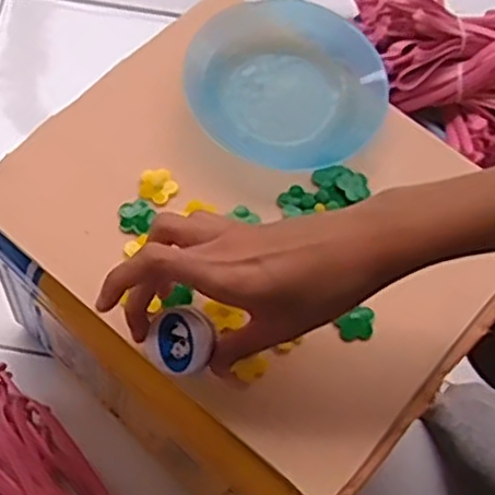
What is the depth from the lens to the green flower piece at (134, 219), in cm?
47.2
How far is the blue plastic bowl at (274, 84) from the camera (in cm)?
49.4
